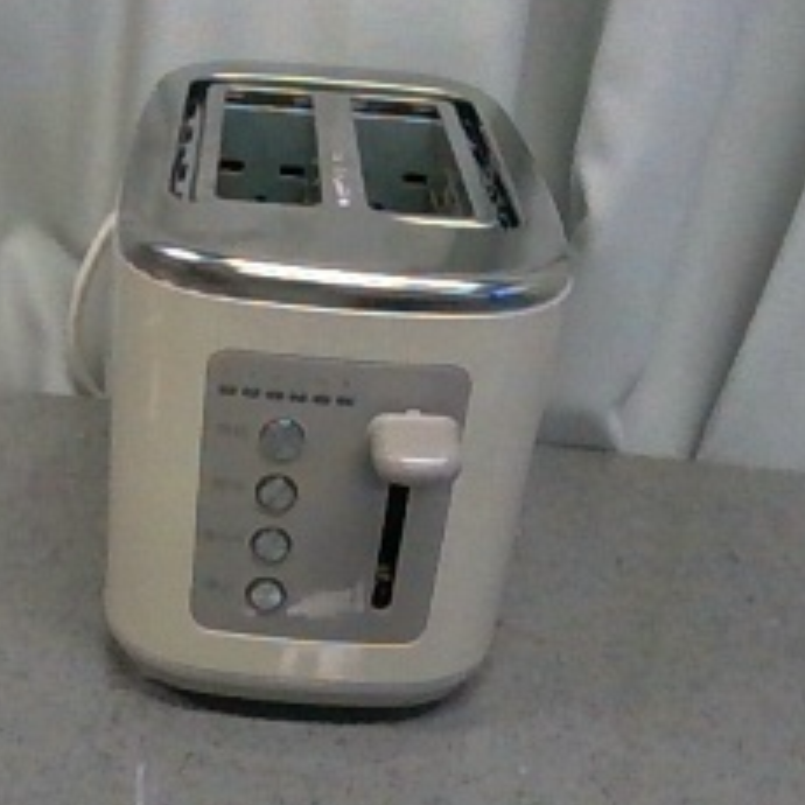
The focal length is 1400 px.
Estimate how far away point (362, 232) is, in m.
0.450
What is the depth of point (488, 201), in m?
0.491
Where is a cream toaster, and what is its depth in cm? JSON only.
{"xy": [341, 253], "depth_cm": 43.7}
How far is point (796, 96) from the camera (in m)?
0.625
